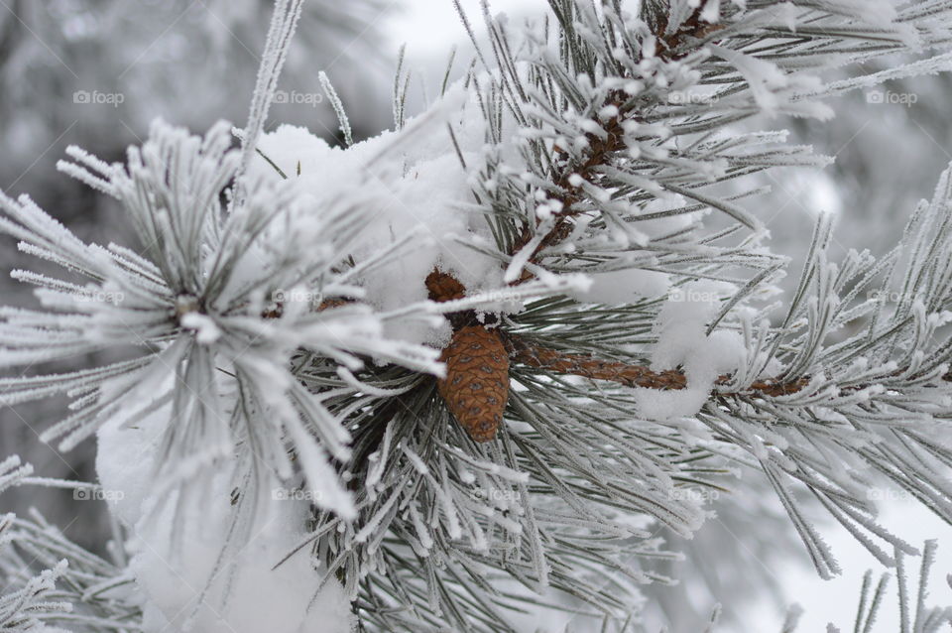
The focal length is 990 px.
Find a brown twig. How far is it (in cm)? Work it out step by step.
Position in the image: (630, 371)
Opposite edges: (508, 350), (802, 389)
Apparent size = √((802 - 508)² + (389 - 350)²) = 297 px
Real size ≈ 11.6 cm
Distance from the camera = focal length × real size / apparent size = 990 × 11.6 / 297 = 38.7 cm
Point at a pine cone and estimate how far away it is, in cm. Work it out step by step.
Position in the image: (476, 380)
Opposite edges: (473, 325), (479, 441)
Apparent size = √((479 - 473)² + (441 - 325)²) = 116 px
Real size ≈ 4.2 cm
Distance from the camera = focal length × real size / apparent size = 990 × 4.2 / 116 = 35.8 cm
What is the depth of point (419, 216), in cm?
35.8
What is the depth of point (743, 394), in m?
0.375
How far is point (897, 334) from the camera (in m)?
0.365
